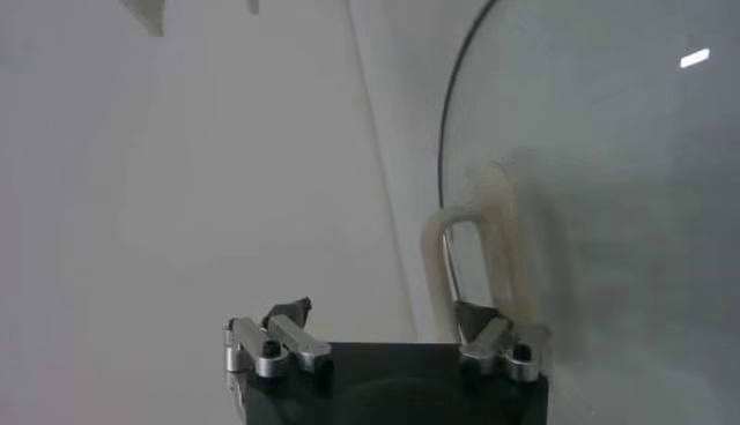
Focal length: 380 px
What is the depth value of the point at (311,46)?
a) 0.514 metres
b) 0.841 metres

a

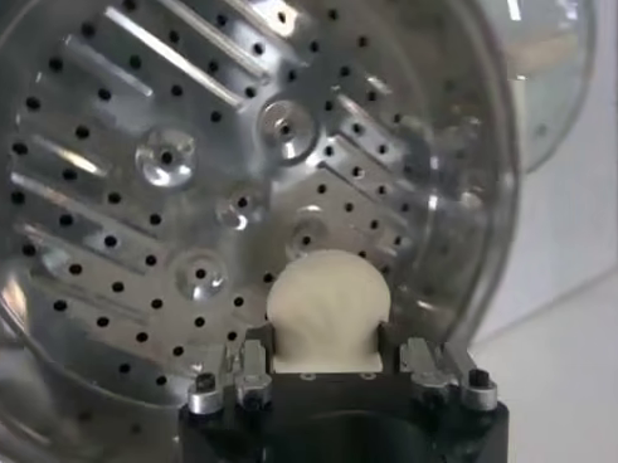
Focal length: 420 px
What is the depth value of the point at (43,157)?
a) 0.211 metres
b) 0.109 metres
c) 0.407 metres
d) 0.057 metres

a

